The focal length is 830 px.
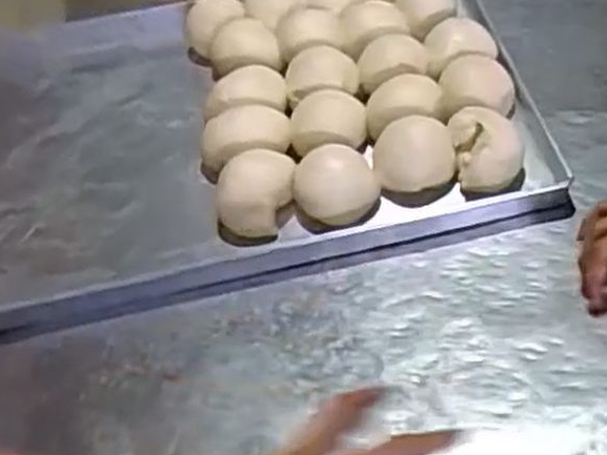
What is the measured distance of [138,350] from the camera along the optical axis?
2.355ft

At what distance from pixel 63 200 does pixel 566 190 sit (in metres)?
0.483

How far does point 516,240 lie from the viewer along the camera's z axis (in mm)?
737

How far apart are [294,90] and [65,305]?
30.7 centimetres

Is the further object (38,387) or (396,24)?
(396,24)

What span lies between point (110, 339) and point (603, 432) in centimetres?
40.9

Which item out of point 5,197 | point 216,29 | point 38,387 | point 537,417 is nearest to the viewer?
point 537,417

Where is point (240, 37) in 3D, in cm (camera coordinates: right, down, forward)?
(-6.5, -20.8, 94.3)

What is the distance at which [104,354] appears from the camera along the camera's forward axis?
0.726 metres

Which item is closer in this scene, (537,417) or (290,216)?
(537,417)

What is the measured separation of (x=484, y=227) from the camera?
2.470 ft

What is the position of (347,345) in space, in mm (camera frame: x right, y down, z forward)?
(37, 96, 684)

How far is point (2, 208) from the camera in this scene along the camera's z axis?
34.71 inches

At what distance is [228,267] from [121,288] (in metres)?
0.091

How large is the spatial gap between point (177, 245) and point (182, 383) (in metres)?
0.164

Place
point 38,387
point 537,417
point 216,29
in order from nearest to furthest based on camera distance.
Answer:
1. point 537,417
2. point 38,387
3. point 216,29

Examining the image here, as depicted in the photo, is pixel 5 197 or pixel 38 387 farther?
pixel 5 197

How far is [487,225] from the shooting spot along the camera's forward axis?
2.469 feet

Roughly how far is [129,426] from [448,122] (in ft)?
1.277

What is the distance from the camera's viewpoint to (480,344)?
66.1cm

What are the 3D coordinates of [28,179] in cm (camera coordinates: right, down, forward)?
(-26.3, -4.7, 87.9)

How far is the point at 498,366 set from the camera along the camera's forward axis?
0.639 metres

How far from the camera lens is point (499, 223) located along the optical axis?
0.753 meters
